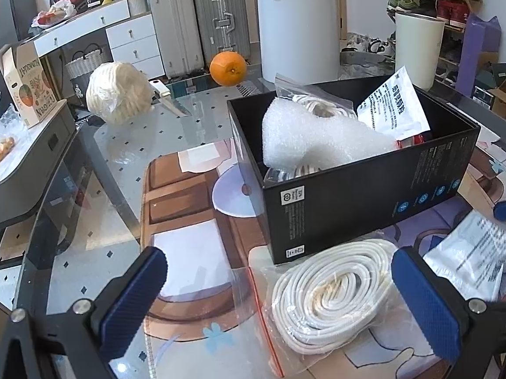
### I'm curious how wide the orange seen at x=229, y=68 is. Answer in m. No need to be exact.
about 0.06 m

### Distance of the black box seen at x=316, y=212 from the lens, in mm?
about 153 mm

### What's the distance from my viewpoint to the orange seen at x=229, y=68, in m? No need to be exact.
about 0.42 m

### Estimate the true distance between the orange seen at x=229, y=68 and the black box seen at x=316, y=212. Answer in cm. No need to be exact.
about 34 cm

